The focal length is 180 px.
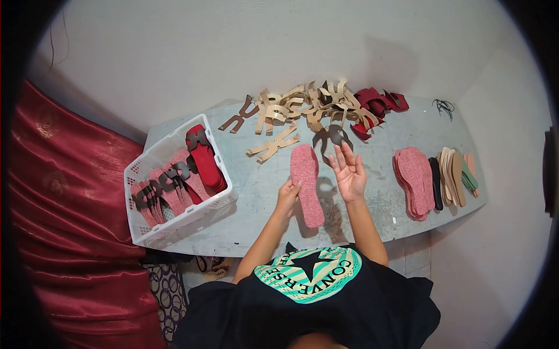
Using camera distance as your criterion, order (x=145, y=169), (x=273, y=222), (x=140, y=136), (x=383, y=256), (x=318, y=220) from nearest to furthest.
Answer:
(x=383, y=256)
(x=273, y=222)
(x=318, y=220)
(x=145, y=169)
(x=140, y=136)

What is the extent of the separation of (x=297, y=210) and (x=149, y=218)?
0.59 m

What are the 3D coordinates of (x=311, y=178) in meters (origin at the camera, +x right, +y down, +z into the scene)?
(0.079, 0.017, 0.512)

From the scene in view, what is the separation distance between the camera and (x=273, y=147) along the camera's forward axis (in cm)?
69.5

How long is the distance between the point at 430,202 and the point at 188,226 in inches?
37.74

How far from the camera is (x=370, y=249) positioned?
351 mm

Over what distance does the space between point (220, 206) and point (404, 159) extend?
28.45 inches

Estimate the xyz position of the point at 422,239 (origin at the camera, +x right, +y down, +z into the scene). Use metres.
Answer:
(1.187, 0.573, 1.120)

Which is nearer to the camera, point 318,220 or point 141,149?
point 318,220

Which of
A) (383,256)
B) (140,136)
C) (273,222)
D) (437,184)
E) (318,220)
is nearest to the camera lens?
(383,256)

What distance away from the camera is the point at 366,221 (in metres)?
0.37

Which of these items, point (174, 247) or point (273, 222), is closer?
point (273, 222)

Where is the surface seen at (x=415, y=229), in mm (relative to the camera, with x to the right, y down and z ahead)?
(510, 222, 527)

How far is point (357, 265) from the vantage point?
9.76 inches

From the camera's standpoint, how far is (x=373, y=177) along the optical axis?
0.63 meters

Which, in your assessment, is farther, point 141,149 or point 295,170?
point 141,149

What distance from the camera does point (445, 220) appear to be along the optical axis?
1.800 feet

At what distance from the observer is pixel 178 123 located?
2.613 feet

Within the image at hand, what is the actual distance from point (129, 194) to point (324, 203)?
777 millimetres

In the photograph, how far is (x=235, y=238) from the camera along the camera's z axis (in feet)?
1.95

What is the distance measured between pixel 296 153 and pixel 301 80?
1.284 feet

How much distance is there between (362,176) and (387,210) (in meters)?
0.33

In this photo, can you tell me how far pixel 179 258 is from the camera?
1212mm
